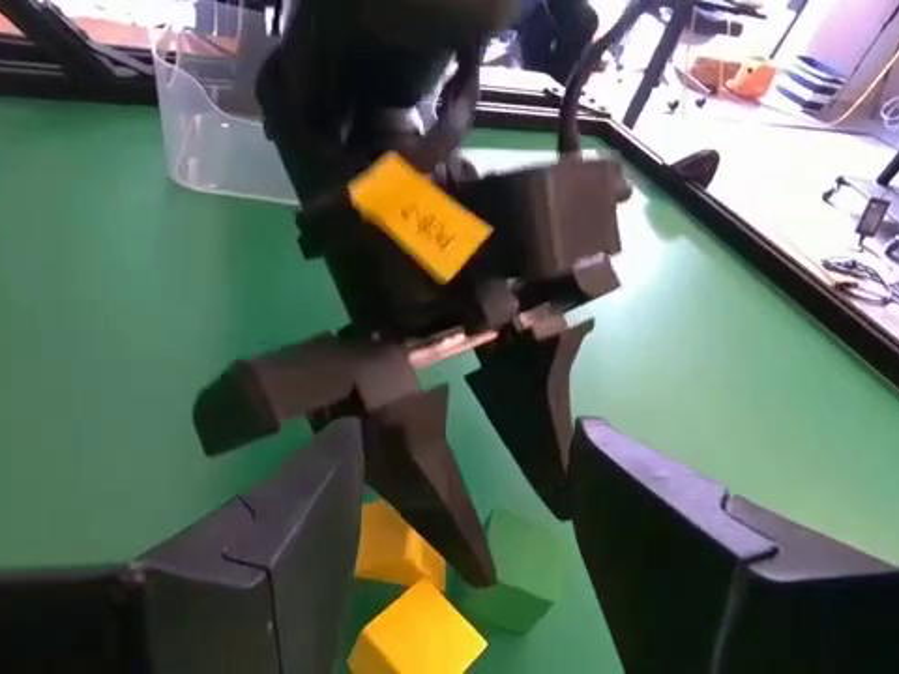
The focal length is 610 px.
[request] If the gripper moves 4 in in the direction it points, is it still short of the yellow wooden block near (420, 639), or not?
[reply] no
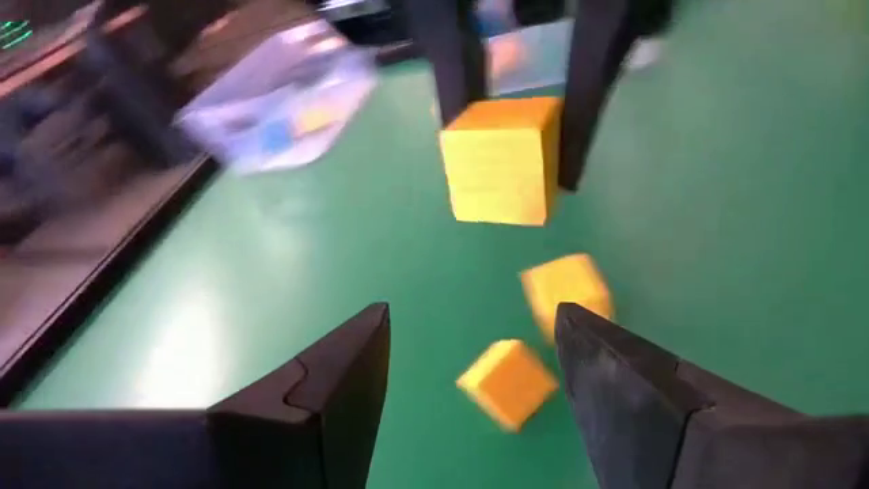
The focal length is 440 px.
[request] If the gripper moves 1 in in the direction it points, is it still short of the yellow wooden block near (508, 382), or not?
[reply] yes
